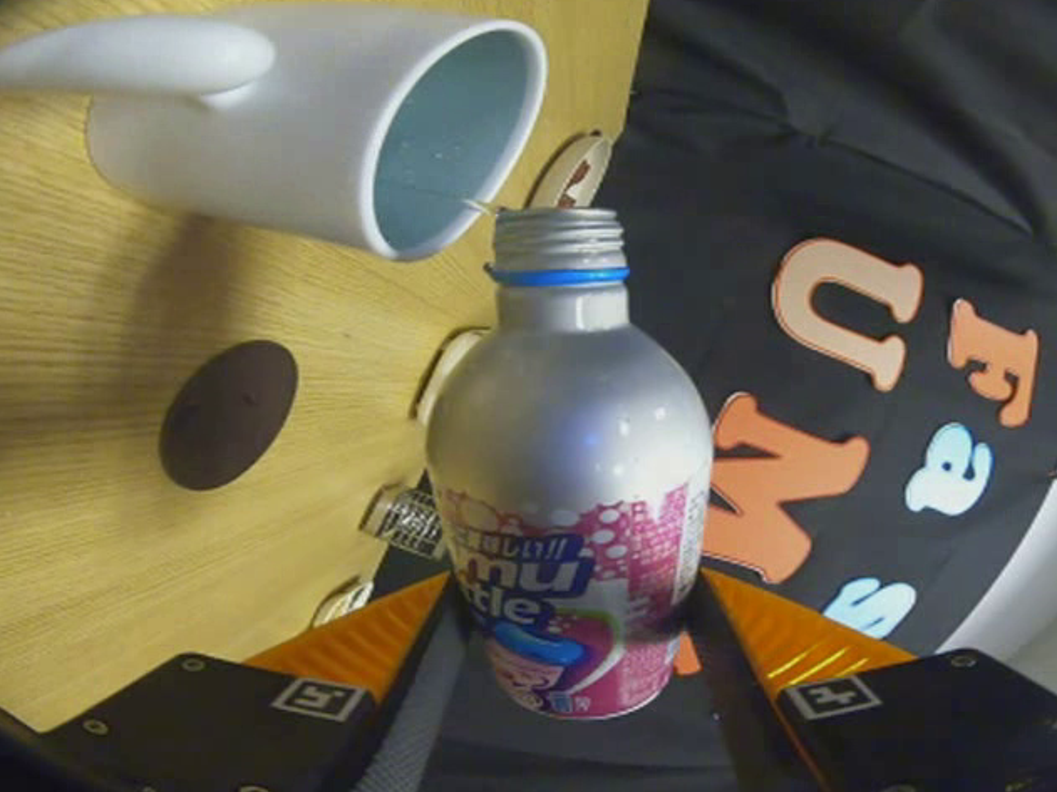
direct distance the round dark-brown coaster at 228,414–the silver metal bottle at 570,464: 25.4 cm
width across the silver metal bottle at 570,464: 6.3 cm
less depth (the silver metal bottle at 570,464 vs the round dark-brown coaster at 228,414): the silver metal bottle
